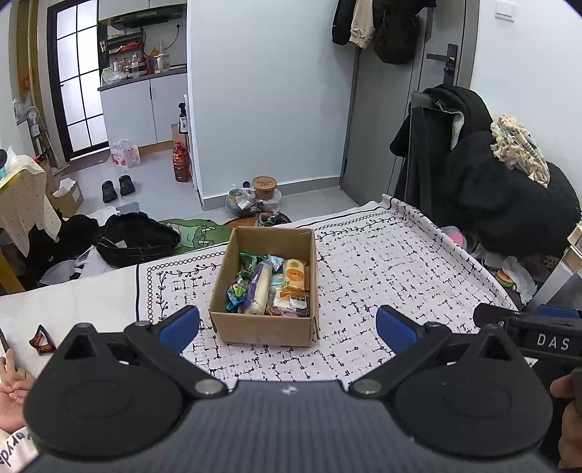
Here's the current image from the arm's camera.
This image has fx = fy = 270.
Q: depth from camera for the spot at 207,256
Tell me briefly.
A: Looks like 58.6 cm.
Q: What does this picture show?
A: A black two-fingered gripper with blue pads is in front of an open cardboard box of colourful packets on a black-and-white patterned cloth, in a cluttered room with bags and clothes around.
Q: Looking at this photo, what's the depth of the spot at 262,100? Tell me briefly.
A: Around 130.9 cm.
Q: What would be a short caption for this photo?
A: Open box of packets on a patterned cloth
